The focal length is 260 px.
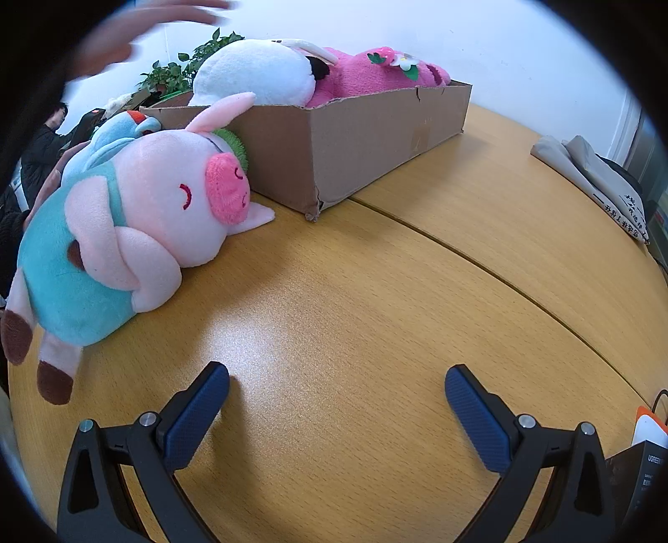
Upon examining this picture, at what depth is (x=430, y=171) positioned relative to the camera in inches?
9.21

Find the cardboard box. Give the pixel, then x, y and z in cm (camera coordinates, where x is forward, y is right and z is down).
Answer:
(354, 141), at (15.9, 1.3, -10.3)

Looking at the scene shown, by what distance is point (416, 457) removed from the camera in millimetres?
94

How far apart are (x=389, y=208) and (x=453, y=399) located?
148mm

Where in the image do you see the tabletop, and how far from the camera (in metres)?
(376, 292), 0.147 metres

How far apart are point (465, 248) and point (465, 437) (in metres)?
0.127

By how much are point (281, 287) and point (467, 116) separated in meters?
0.557

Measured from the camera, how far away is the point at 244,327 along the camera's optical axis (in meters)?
0.135

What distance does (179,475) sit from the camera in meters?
0.084

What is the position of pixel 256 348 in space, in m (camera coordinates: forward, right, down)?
(0.128, -0.041, 0.032)

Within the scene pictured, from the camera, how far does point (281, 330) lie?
0.134 m

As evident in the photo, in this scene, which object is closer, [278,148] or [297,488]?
[297,488]

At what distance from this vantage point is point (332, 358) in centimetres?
12.5

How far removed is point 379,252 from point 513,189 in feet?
0.672

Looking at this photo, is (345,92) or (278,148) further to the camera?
(345,92)

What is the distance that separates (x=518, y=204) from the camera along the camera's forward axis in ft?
0.683

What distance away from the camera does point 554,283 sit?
14.9 centimetres

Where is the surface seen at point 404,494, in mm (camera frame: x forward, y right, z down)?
(84, 30, 91)

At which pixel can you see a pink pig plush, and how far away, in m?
[137, 234], 0.101 m

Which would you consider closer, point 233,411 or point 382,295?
point 233,411
